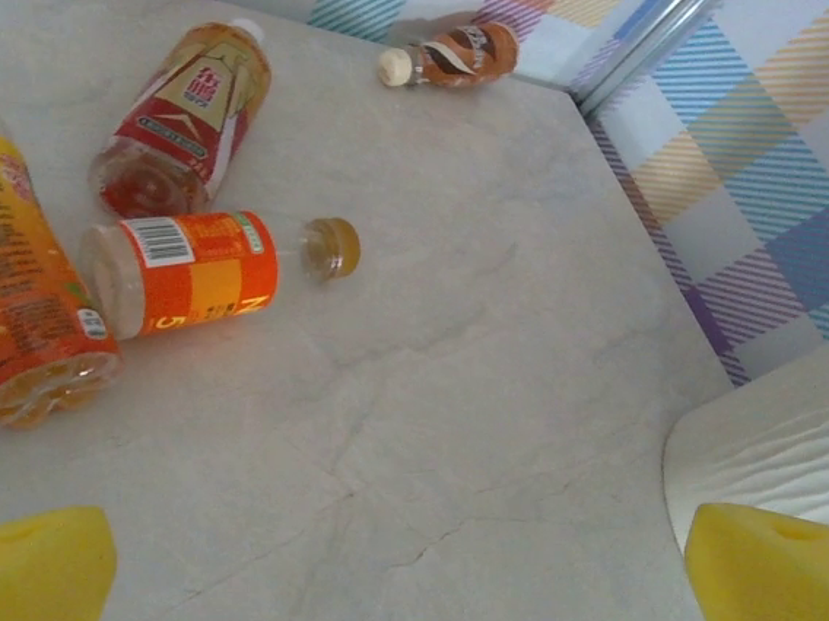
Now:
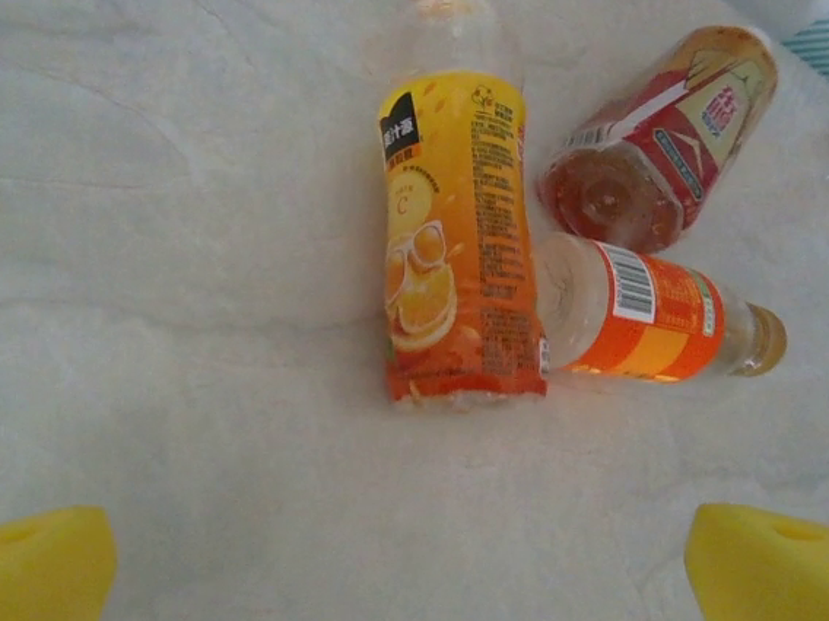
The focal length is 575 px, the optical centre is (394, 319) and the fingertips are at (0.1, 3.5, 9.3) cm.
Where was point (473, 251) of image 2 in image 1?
out of view
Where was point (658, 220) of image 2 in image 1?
[183, 185]
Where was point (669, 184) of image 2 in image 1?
[168, 154]
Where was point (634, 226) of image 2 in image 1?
[181, 199]
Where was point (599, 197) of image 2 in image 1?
[145, 187]
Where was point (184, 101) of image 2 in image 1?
out of view
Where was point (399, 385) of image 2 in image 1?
out of view
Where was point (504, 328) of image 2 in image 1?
[28, 313]
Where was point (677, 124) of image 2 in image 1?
[160, 108]
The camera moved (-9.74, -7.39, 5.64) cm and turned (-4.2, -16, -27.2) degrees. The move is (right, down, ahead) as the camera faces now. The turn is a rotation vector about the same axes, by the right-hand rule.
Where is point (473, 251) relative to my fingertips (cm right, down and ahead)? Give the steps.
In image 1: out of view, so can't triangulate
Depth ~ 20.4 cm
Right of the camera = (x - centre x) * depth / focal length = (473 - 394) * 20.4 / 575 = 2.8 cm
Down from the camera = (y - centre y) * depth / focal length = (251 - 319) * 20.4 / 575 = -2.4 cm
From the fingertips = (right, down, depth) - fingertips = (2.8, -2.4, 20.4) - (0.1, 3.5, 9.3) = (2.7, -5.9, 11.1) cm
Between the fingers? no
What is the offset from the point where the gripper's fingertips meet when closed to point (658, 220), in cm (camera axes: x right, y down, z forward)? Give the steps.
In image 1: (183, 185)
Lens distortion: small
Without the rotation = (183, 185) rotated by (4.2, 16, 27.2) degrees = (435, 104)
Parallax in x = 435 - 658 = -223 px
Pixels from centre = 435 - 394 = 41 px
Depth = (focal length * move right - pixels from centre * move ahead) / parallax = (575 * (-9.74) - 41 * 5.64) / (-223) = (-5600.5 - 231.24) / (-223) = -5831.74 / (-223) = 26.2 cm
Right of the camera = (x - centre x) * depth / focal length = (658 - 394) * 26.2 / 575 = 12.0 cm
Down from the camera = (y - centre y) * depth / focal length = (220 - 319) * 26.2 / 575 = -4.5 cm
From the fingertips = (right, down, depth) - fingertips = (12.0, -4.5, 26.2) - (0.1, 3.5, 9.3) = (11.9, -8.0, 16.9) cm
Between the fingers? no
